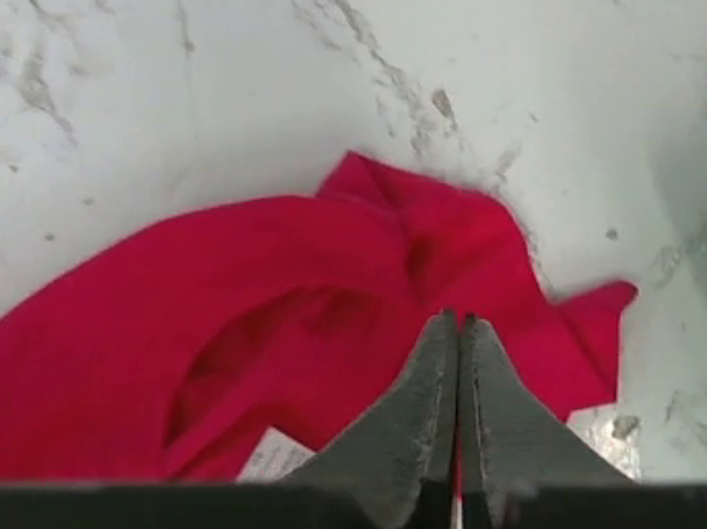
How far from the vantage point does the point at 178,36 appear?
0.383 metres

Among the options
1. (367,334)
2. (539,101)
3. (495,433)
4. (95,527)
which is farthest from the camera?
(539,101)

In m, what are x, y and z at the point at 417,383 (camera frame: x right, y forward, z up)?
(0.009, 0.110, -0.016)

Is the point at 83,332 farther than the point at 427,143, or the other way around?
the point at 427,143

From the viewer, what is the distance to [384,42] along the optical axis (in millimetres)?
367

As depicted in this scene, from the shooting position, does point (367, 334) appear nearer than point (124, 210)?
Yes

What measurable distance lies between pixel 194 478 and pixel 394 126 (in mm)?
168

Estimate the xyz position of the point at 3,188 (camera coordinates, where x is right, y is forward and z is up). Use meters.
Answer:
(-0.156, 0.387, 0.035)

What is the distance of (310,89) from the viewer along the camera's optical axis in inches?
14.56

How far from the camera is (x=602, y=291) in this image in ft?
1.075

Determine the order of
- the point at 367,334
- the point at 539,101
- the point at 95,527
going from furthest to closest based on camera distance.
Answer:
1. the point at 539,101
2. the point at 367,334
3. the point at 95,527

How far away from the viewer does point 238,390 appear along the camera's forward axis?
1.040 feet

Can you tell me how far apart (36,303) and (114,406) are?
0.050m

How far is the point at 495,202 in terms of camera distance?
0.341 metres

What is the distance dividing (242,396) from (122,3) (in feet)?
0.651

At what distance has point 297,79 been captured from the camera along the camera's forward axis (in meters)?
0.371

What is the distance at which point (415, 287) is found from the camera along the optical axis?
1.085 feet

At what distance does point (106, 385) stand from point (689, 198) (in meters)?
0.254

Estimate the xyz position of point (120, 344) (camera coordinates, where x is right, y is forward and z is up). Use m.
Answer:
(-0.090, 0.335, -0.031)

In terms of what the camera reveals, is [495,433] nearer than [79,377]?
Yes

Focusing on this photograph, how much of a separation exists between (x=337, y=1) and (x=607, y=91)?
0.132 meters

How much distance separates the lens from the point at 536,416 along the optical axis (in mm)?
95
